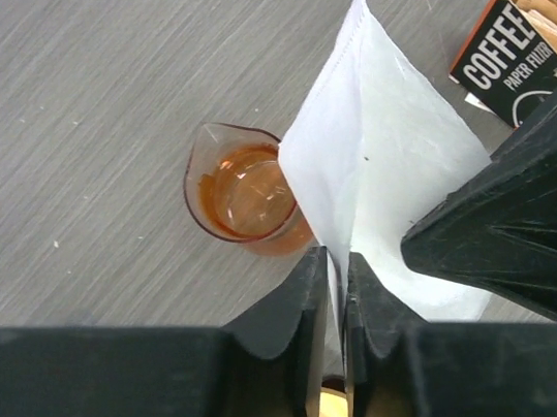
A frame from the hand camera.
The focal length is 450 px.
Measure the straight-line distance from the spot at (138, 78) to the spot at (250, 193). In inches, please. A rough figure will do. 6 inches
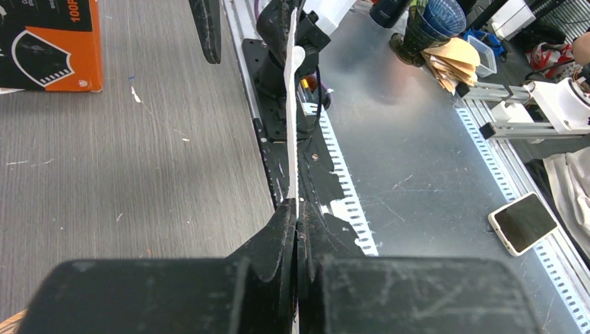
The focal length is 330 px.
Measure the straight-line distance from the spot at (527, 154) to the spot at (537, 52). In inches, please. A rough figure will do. 119 inches
